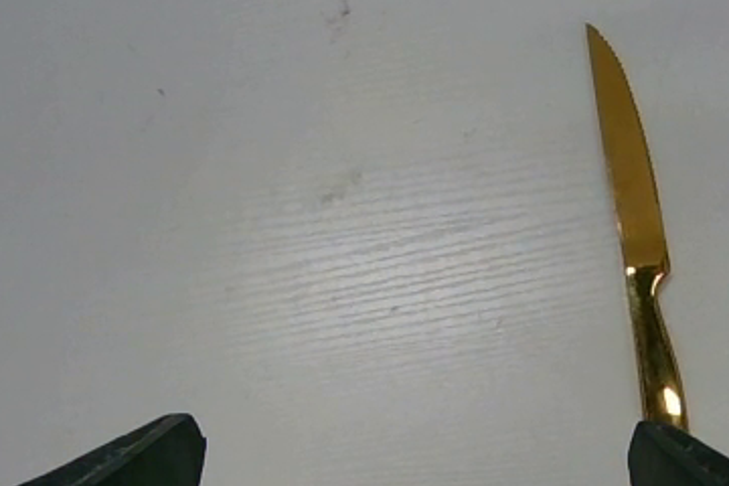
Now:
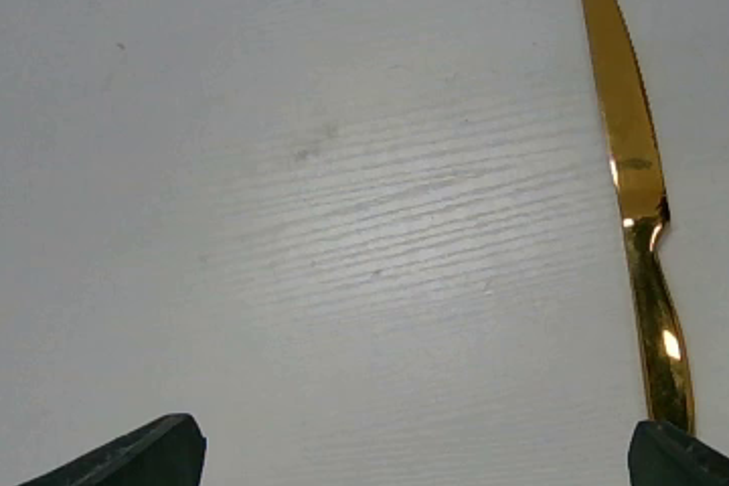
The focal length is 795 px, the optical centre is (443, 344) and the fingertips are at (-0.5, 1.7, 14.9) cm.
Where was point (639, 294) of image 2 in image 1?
[639, 335]
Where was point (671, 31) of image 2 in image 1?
[673, 99]
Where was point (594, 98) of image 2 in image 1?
[600, 156]
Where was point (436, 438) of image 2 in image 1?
[445, 466]
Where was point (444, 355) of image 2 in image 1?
[455, 388]
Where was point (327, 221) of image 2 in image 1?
[348, 259]
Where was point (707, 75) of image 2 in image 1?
[706, 140]
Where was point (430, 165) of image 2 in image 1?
[447, 211]
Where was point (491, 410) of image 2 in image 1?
[498, 440]
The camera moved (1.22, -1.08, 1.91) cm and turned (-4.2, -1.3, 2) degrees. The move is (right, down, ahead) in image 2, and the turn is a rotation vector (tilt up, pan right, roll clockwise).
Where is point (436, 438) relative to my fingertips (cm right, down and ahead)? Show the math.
Same point in image 1: (445, 466)
Lens distortion: small
Corrected for the turn = (445, 466) rotated by (4.2, 1.3, -2) degrees = (466, 406)
Disparity in y = 406 - 438 = -32 px
Pixels from centre = 406 - 344 = 62 px
Depth = (focal length * move down - pixels from centre * move ahead) / disparity = (795 * (-1.08) - 62 * 1.91) / (-32) = (-858.6 - 118.42) / (-32) = -977.02 / (-32) = 30.5 cm
Right of the camera = (x - centre x) * depth / focal length = (436 - 443) * 30.5 / 795 = -0.3 cm
Down from the camera = (y - centre y) * depth / focal length = (438 - 344) * 30.5 / 795 = 3.6 cm
From the fingertips = (right, down, depth) - fingertips = (-0.3, 3.6, 30.5) - (-0.5, 1.7, 14.9) = (0.2, 1.9, 15.6) cm
Between the fingers? no
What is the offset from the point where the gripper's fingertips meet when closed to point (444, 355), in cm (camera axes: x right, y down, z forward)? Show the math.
Same point in image 1: (455, 388)
Lens distortion: small
Corrected for the turn = (455, 388) rotated by (4.2, 1.3, -2) degrees = (474, 329)
Disparity in x = 474 - 444 = 30 px
Pixels from centre = 474 - 443 = 31 px
Depth = (focal length * move right - pixels from centre * move ahead) / disparity = (795 * 1.22 - 31 * 1.91) / 30 = (969.9 - 59.21) / 30 = 910.69 / 30 = 30.4 cm
Right of the camera = (x - centre x) * depth / focal length = (444 - 443) * 30.4 / 795 = 0.0 cm
Down from the camera = (y - centre y) * depth / focal length = (355 - 344) * 30.4 / 795 = 0.4 cm
From the fingertips = (right, down, depth) - fingertips = (0.0, 0.4, 30.4) - (-0.5, 1.7, 14.9) = (0.5, -1.3, 15.5) cm
Between the fingers? no
